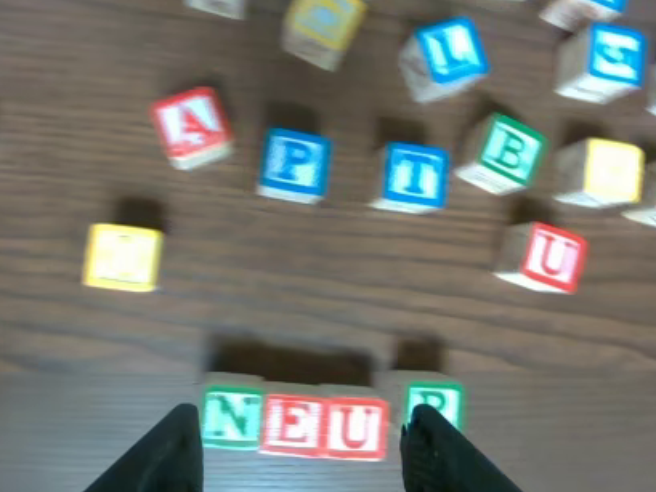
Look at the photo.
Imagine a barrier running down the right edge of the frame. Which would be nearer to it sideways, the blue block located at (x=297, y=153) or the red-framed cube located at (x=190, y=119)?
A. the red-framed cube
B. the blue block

B

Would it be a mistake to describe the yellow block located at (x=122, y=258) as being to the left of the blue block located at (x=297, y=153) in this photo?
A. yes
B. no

B

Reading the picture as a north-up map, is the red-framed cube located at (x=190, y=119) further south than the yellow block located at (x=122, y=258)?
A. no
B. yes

A

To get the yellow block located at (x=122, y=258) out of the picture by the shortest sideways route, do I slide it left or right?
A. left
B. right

A

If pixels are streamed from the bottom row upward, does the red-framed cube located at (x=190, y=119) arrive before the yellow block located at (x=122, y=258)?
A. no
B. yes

A

